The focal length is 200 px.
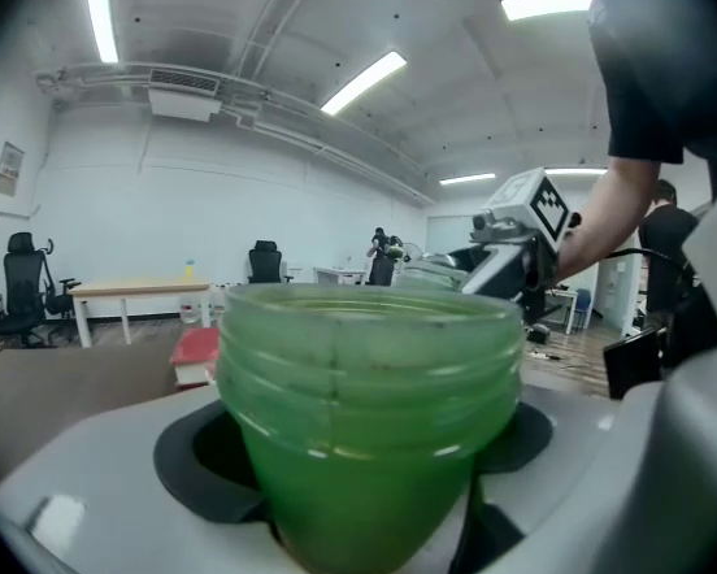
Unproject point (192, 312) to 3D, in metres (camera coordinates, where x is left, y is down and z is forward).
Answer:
(2.363, 0.372, 2.318)

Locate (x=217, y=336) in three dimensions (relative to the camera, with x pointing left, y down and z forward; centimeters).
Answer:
(30.3, 10.9, 36.6)

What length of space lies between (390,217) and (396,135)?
197.0 cm

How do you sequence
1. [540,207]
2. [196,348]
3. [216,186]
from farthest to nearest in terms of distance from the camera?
[216,186] → [196,348] → [540,207]

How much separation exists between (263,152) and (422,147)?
3.561 metres

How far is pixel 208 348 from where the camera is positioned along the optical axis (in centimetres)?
30.8

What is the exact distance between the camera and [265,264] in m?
2.901

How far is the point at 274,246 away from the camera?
300.0 centimetres

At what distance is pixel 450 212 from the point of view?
5101 mm

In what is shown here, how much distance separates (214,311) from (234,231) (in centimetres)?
122.5

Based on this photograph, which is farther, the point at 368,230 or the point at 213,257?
the point at 368,230

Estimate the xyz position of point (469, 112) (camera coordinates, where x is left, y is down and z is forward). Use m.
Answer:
(-1.948, -3.101, 2.442)

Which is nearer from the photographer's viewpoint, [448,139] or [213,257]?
[213,257]

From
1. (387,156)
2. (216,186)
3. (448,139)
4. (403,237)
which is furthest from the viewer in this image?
(403,237)

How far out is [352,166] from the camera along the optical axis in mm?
3482

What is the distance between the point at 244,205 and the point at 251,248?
68.9cm

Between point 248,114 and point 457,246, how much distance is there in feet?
17.675

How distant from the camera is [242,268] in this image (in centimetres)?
286.2

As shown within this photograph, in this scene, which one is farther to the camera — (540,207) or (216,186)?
(216,186)

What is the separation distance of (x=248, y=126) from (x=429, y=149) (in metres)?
3.954

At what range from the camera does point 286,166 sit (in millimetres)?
2982

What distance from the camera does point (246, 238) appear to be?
2.818 meters

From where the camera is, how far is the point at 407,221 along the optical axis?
531.3 centimetres
